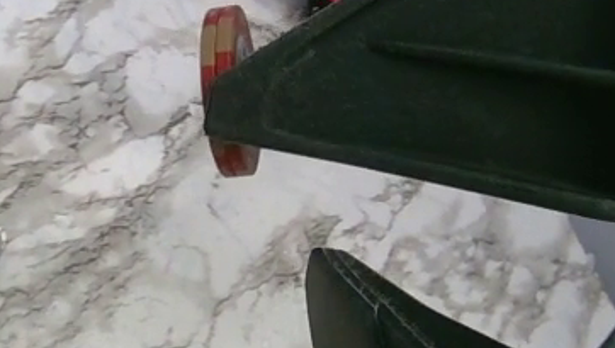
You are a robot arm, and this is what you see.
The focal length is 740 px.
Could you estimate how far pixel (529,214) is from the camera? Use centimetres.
69.2 centimetres.
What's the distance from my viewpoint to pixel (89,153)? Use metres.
0.386 metres.
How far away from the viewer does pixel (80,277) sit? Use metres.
0.357 metres.
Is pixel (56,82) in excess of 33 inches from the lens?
No.
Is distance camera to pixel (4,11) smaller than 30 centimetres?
No.
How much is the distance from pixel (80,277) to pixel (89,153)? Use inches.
2.7 inches.
